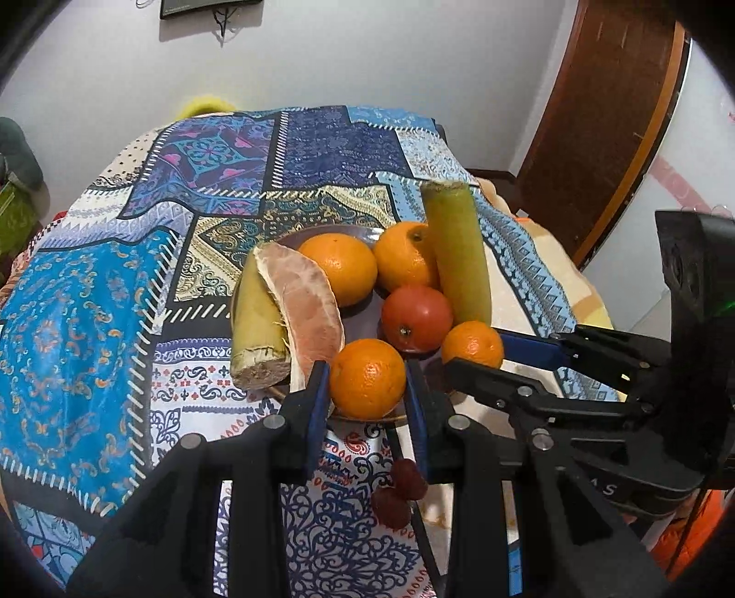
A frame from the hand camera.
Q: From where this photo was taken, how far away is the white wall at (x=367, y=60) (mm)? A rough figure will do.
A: about 933 mm
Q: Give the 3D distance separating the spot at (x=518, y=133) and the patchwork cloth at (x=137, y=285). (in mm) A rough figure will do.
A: about 2281 mm
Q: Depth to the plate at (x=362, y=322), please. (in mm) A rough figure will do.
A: about 216 mm
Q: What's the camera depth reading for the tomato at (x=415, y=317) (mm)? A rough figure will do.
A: about 177 mm
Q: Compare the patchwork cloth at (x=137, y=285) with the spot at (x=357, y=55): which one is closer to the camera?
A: the patchwork cloth at (x=137, y=285)
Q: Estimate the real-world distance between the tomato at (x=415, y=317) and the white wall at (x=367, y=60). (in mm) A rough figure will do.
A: about 1302 mm
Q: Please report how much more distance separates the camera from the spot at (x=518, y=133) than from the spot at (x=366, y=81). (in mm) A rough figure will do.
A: about 602 mm
